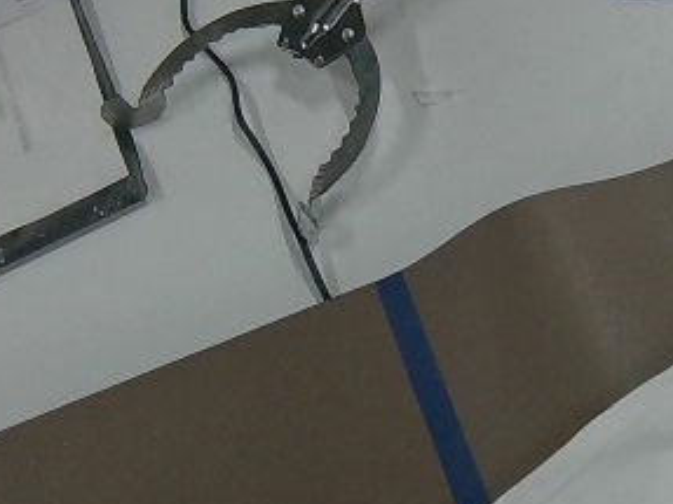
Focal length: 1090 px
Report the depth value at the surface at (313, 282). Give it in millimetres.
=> 514
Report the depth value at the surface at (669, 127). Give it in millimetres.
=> 503
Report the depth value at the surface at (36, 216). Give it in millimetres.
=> 587
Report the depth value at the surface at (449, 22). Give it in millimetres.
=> 582
